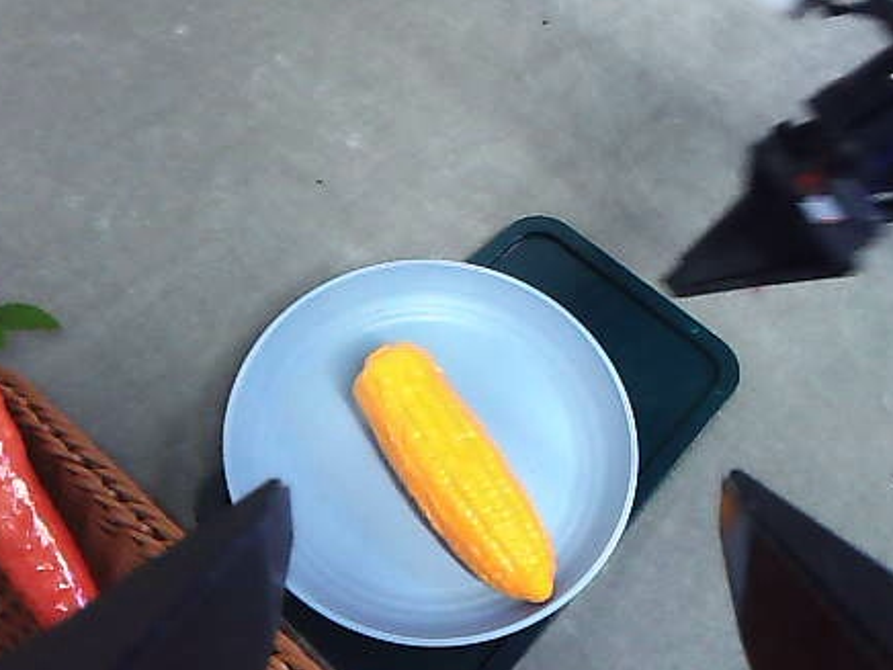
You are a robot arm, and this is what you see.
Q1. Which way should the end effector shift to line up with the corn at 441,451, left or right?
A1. left

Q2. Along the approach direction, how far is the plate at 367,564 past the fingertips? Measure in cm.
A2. around 26.1 cm

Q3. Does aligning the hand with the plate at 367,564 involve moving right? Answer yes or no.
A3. no

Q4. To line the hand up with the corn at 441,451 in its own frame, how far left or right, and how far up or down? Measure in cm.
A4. 3.3 cm to the left, then 15.9 cm down

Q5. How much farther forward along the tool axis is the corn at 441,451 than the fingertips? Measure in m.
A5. around 0.276 m

